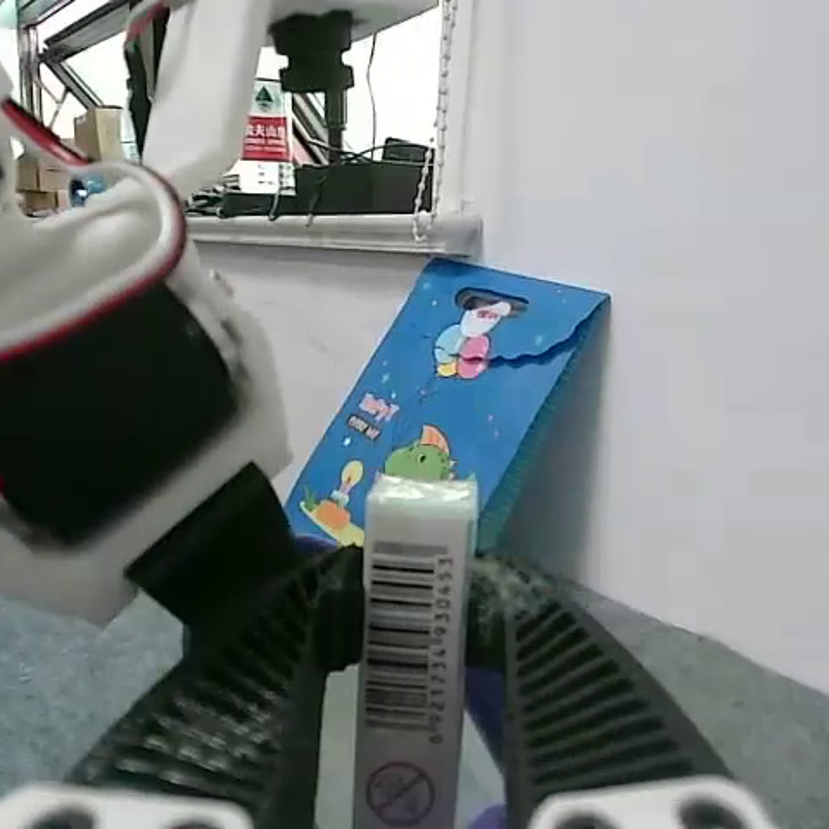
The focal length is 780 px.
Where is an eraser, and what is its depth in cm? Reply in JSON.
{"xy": [410, 657], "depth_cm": 11.7}
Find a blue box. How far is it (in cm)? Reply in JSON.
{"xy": [465, 417], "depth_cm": 56.1}
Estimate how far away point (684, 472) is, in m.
0.516
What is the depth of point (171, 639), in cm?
48.7
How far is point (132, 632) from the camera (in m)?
0.492
